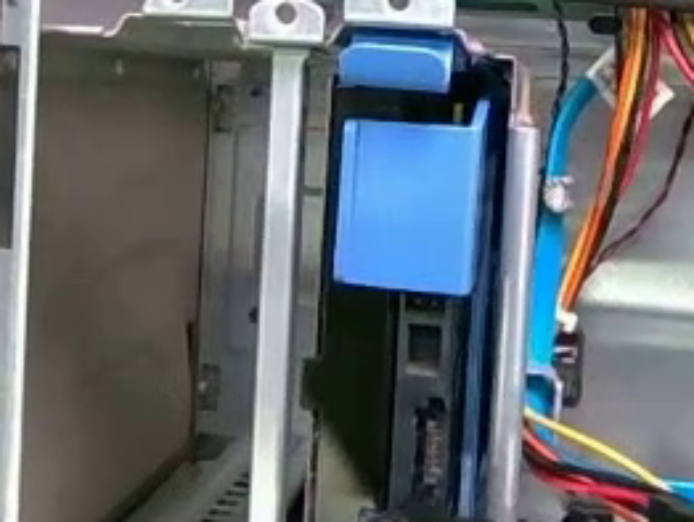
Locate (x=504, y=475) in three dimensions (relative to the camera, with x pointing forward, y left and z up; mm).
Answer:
(180, -26, -36)

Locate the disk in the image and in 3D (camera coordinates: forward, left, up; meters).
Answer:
(411, 210), at (0.164, -0.010, 0.008)

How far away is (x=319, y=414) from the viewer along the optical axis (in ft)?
0.579

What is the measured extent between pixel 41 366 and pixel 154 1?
0.092m

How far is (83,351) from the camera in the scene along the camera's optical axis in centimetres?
24.7

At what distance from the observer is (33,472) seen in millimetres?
219

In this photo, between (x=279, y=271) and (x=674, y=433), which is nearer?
(x=279, y=271)

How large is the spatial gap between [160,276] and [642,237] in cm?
14.2

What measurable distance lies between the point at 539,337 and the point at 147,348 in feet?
0.359

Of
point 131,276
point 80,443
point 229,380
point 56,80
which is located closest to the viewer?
point 56,80

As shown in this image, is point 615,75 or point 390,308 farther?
point 615,75

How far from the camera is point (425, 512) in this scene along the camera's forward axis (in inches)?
5.91

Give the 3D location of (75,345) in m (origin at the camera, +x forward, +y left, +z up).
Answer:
(0.242, 0.061, -0.019)

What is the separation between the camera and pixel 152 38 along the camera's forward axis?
0.626 ft

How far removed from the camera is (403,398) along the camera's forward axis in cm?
17.4

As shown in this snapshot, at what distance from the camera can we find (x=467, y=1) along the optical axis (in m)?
0.302

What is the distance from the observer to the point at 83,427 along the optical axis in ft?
0.809
